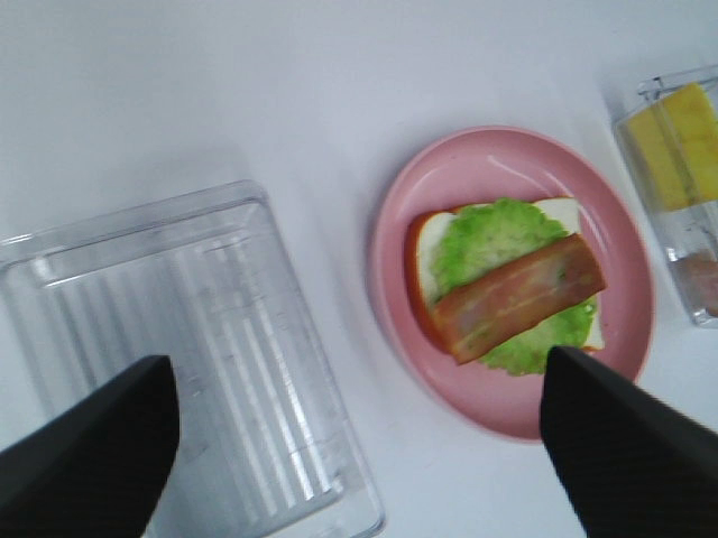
1. Could you tell me whether the bacon strip at 491,308 would fit into a gap 1 inch wide? Yes or no?
no
